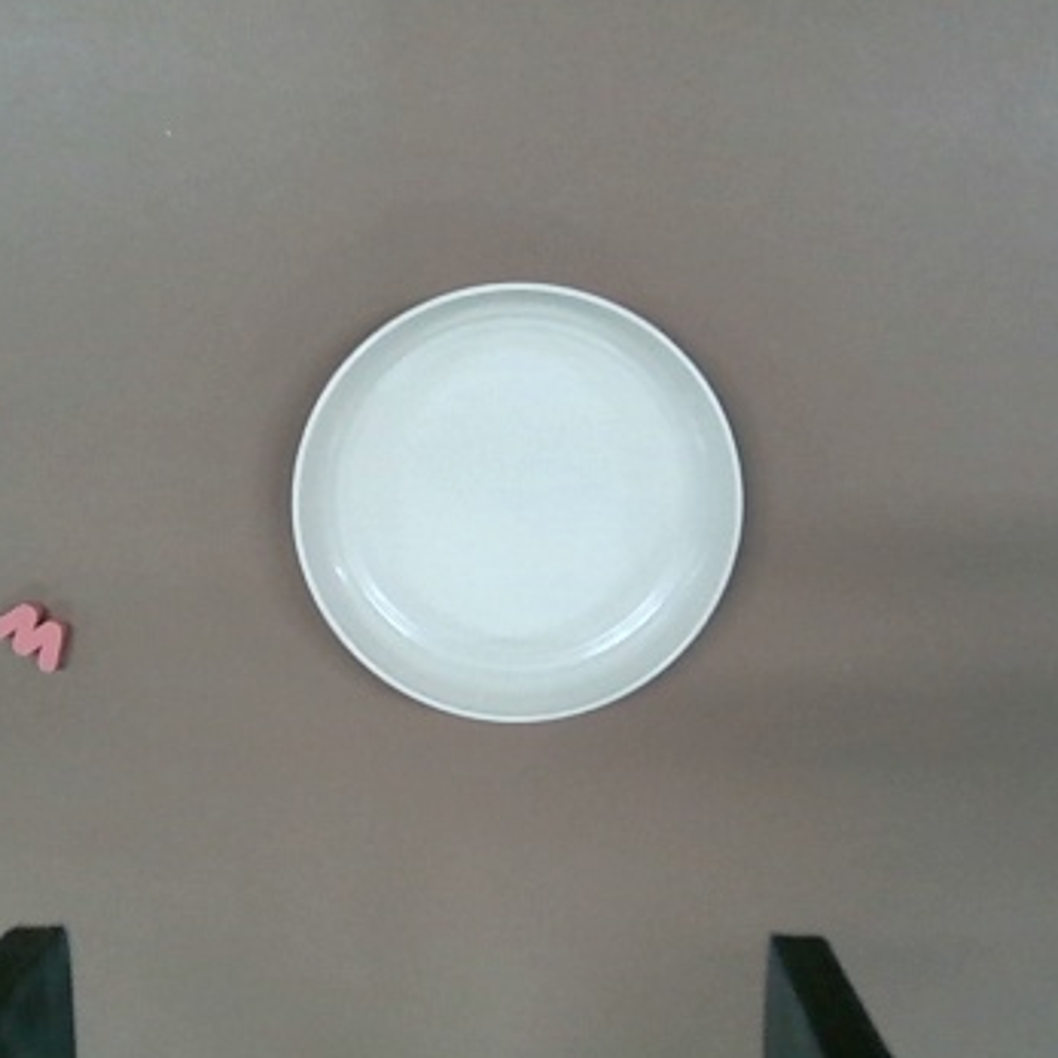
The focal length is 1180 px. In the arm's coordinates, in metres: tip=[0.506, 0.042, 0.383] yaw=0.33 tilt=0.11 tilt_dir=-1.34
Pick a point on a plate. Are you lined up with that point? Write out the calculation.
Plate: pixel (516, 498)
Where the gripper would land: (483, 477)
Error right in the image ≈ 0.015 m
Error up in the image ≈ -0.009 m
Image right, in the arm's axes = (cos(yaw), sin(yaw)) = (cos(0.33), sin(0.33)) = (0.946, 0.324)
Image up, in the arm's axes = (-sin(yaw), cos(yaw)) = (-0.324, 0.946)
Move = error right · image right + error up · image up = 0.015 · (0.946, 0.324) + (-0.009) · (-0.324, 0.946) = (0.017, -0.004) m
New position = tip + move = (0.506, 0.042) + (0.017, -0.004) = (0.523, 0.038) m
Length of the move = √(0.017² + (-0.004)²) = 0.017 m
Lined up (within 0.02 m)? 0.017 < 0.02, so yes
